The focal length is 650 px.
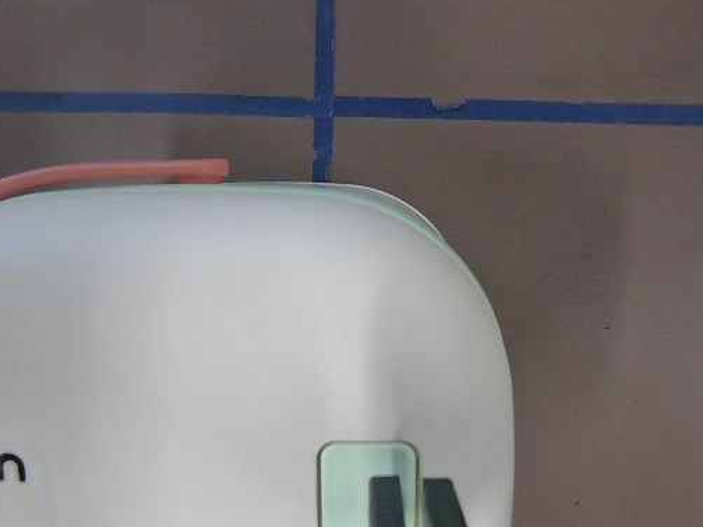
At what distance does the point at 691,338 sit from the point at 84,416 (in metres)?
0.299

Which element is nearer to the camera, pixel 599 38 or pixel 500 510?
pixel 500 510

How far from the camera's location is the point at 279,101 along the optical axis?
33.4 centimetres

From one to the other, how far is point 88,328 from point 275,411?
0.169ft

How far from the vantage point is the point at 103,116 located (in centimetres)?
34.3

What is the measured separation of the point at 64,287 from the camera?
16.5 cm

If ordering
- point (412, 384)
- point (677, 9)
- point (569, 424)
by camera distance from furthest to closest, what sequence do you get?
1. point (569, 424)
2. point (677, 9)
3. point (412, 384)

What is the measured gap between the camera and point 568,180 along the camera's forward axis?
32.9 centimetres

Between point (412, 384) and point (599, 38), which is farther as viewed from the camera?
point (599, 38)

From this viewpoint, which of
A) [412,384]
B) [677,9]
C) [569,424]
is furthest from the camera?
[569,424]

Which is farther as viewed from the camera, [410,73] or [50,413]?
[410,73]

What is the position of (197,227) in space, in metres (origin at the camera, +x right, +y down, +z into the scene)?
(-0.040, -0.009, 0.169)

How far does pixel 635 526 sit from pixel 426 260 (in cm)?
27.3

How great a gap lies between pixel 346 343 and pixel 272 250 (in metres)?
0.030

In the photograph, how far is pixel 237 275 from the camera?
162 mm

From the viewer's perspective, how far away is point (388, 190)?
0.337 metres

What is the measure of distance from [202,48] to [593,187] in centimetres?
21.0

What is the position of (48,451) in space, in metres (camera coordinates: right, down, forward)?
(-0.079, 0.049, 0.169)

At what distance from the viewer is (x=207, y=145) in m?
0.341

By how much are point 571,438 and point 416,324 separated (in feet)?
0.748

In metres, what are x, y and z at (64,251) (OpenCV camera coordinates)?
(-0.073, -0.003, 0.167)

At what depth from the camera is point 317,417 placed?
162mm

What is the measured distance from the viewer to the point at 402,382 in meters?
0.162
